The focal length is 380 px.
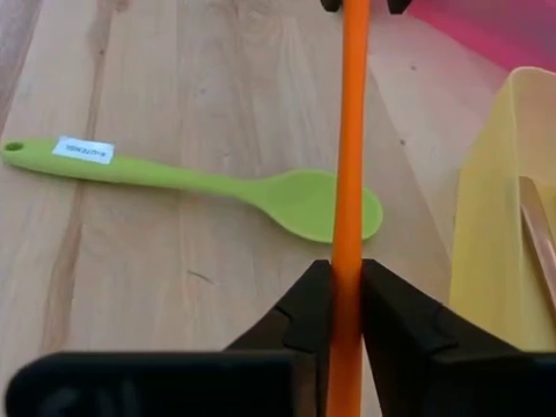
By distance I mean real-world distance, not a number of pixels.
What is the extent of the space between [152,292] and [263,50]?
19.6cm

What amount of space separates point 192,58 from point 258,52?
0.048 m

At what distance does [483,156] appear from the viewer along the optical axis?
0.643 ft

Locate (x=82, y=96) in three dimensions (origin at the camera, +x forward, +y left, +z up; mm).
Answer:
(240, 120, 69)

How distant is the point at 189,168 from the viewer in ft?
0.713

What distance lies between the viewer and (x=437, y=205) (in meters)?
0.219

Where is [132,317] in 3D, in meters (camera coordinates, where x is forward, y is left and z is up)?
(0.170, 0.064, -0.049)

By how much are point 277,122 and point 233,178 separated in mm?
54

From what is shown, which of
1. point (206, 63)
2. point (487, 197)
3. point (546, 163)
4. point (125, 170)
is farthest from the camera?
point (206, 63)

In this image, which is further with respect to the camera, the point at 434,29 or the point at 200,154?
the point at 434,29

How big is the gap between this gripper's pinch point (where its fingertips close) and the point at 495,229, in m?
0.090

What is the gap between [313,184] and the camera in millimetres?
199

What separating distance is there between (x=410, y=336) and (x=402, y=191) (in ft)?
0.561

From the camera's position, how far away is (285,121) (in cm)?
24.5

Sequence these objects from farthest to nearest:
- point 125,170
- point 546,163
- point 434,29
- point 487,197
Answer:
point 434,29 > point 546,163 > point 125,170 > point 487,197

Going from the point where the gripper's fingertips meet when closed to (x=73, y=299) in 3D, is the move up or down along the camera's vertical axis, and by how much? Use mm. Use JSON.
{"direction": "down", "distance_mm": 22}

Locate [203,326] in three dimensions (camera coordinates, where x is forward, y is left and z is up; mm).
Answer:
(171, 33, -53)

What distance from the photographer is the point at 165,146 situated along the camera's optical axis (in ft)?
0.735

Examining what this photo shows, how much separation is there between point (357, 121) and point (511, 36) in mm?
273

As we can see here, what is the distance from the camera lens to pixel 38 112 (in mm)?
229

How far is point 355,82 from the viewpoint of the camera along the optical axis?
97 millimetres

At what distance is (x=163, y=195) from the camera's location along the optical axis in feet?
0.676

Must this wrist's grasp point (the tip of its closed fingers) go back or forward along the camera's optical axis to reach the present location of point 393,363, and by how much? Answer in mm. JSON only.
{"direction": "back", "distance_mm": 36}

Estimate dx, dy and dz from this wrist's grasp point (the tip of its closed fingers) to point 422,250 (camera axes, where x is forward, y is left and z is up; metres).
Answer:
(0.093, -0.061, -0.004)

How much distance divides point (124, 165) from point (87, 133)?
0.046 meters

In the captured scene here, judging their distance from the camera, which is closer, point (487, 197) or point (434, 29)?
point (487, 197)

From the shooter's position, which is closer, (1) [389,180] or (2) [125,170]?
(2) [125,170]
